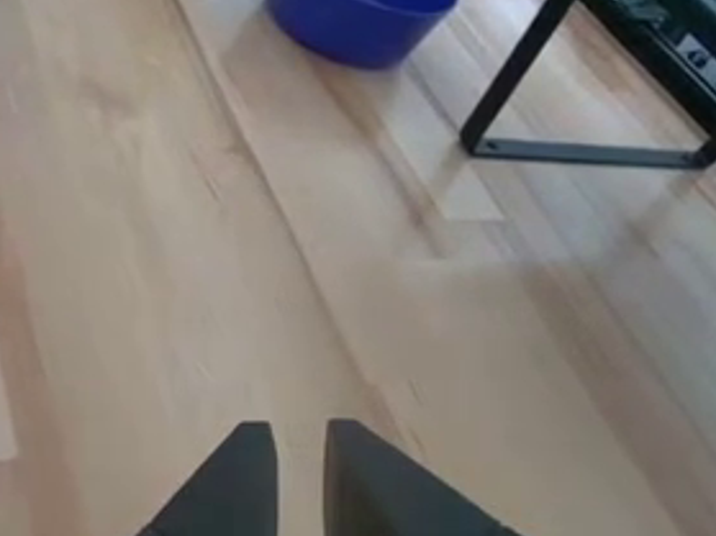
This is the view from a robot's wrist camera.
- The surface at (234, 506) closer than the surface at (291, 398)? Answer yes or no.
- yes
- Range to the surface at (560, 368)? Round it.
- approximately 39 centimetres
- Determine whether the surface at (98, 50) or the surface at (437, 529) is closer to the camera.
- the surface at (437, 529)
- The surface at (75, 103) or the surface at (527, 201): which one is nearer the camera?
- the surface at (75, 103)
